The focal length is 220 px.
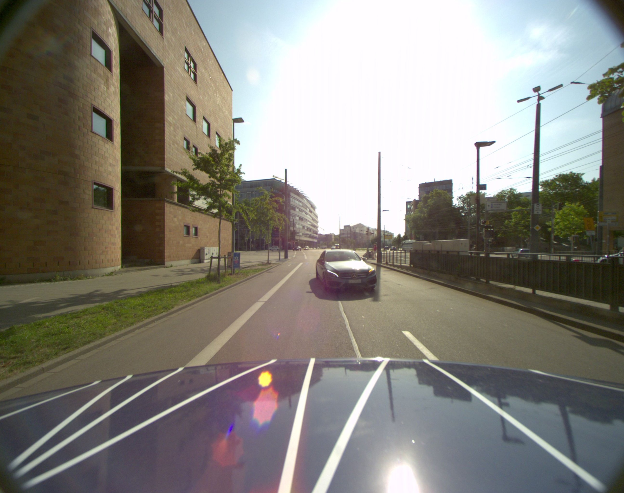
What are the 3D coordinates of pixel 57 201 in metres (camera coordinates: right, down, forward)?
(-9.94, -1.83, 8.53)

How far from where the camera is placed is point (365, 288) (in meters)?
8.65

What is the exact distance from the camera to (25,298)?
20.8ft

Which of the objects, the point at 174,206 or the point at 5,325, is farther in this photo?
the point at 174,206

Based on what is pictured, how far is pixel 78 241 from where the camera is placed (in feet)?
29.9

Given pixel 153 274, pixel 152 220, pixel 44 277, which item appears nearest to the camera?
pixel 44 277

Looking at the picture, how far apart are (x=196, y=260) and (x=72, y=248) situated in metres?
9.30

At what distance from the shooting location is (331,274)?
8.05 metres

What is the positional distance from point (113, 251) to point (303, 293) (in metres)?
10.0

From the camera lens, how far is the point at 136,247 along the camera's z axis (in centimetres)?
1422

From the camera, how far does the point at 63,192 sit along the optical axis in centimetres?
867

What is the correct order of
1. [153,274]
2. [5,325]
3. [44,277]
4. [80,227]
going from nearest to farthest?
[5,325]
[44,277]
[80,227]
[153,274]

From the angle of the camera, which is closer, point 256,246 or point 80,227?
point 80,227

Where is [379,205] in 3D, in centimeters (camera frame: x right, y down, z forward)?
(582, -380, 1921)

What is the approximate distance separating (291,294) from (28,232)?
9788 mm

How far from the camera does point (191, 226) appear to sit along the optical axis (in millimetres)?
17300

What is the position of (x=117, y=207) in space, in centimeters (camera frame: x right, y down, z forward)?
(-1002, -212, 1123)

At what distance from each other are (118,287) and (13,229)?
3779 mm

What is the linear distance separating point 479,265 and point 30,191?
52.0 ft

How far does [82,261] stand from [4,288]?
2097mm

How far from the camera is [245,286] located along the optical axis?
31.7 feet

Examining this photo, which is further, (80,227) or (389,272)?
(389,272)

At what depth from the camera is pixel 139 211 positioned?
14204 millimetres
